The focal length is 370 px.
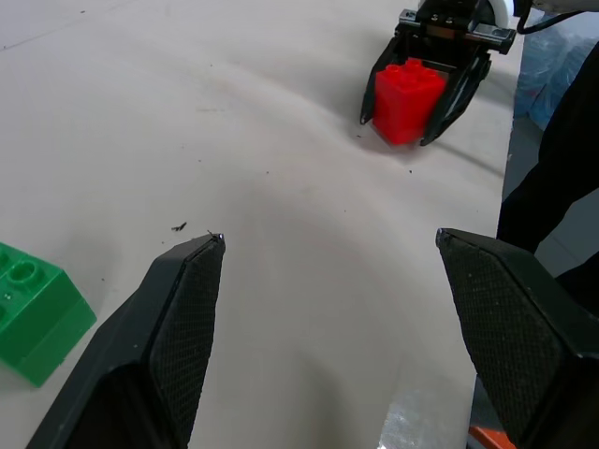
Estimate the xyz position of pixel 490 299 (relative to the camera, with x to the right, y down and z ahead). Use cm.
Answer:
(3.9, 1.5, 7.6)

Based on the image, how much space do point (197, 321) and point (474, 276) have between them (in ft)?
0.203

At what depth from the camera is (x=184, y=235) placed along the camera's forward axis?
0.654 ft

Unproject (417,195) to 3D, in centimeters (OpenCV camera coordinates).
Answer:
(7.7, -2.0, 24.0)

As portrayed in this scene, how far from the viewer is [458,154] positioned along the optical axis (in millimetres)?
276

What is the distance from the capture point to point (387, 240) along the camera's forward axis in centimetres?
21.1

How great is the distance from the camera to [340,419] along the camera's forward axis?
144 mm

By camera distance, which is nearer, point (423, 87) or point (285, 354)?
point (285, 354)

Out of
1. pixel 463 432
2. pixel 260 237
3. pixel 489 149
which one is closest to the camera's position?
pixel 463 432

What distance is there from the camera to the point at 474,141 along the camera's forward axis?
0.289 meters

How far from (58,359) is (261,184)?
138 millimetres

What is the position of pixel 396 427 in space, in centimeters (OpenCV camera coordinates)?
(3.9, 8.1, 14.6)

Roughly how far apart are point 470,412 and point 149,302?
0.481ft

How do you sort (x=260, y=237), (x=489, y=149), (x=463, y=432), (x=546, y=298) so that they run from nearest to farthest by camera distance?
1. (x=546, y=298)
2. (x=463, y=432)
3. (x=260, y=237)
4. (x=489, y=149)

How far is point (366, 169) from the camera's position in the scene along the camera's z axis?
25.3cm

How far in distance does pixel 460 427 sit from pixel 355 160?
0.562 ft

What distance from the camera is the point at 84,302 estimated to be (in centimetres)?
15.1

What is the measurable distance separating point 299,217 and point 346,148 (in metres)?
0.079

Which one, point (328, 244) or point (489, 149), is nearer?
point (328, 244)

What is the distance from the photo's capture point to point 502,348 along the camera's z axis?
0.233ft

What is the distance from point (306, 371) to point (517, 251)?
4.14 inches

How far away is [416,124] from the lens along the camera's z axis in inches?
9.87
